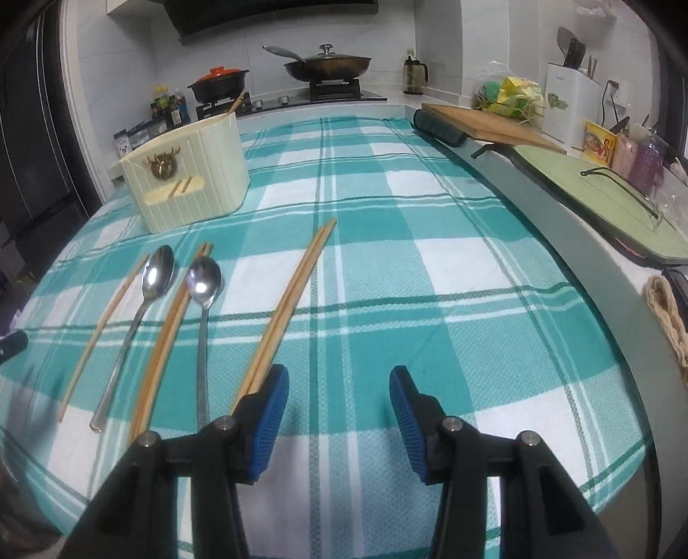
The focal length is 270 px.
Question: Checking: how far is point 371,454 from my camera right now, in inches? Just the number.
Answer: 5.0

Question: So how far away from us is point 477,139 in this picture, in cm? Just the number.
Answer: 35.7

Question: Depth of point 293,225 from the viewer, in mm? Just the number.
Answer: 296

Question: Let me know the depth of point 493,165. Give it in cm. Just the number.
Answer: 32.2

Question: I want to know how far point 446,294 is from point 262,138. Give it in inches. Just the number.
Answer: 25.3

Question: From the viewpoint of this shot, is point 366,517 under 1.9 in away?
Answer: no

